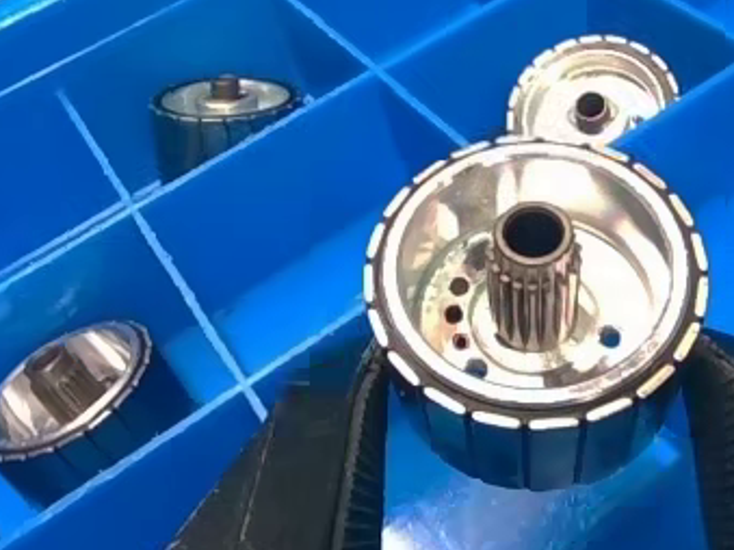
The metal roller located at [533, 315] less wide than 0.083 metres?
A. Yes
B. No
A
